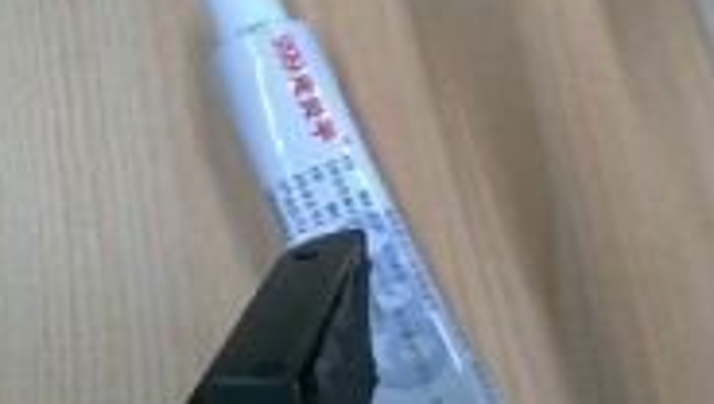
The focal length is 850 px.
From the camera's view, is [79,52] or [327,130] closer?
[327,130]

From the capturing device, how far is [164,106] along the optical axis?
0.591 ft

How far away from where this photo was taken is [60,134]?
0.18 meters

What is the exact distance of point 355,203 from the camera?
0.498 feet

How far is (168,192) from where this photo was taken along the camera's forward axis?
0.17 meters

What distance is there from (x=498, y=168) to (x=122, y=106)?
77mm

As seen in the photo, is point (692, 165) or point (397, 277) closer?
point (397, 277)

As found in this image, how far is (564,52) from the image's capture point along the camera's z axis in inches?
7.26

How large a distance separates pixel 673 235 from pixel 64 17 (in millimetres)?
135

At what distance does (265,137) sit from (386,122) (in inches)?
1.28

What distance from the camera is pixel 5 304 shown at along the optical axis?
0.545ft

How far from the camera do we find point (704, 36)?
0.19 meters

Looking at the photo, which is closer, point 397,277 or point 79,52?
point 397,277

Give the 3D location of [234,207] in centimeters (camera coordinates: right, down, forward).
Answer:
(-2.3, 0.1, 17.2)

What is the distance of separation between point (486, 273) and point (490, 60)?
4.9 cm

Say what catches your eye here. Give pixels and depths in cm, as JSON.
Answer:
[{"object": "glossy white plastic tube", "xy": [393, 351], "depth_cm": 14.5}]

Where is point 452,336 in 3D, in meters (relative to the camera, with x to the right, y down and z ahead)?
(0.017, 0.024, 0.148)

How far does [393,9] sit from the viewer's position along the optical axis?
0.619ft
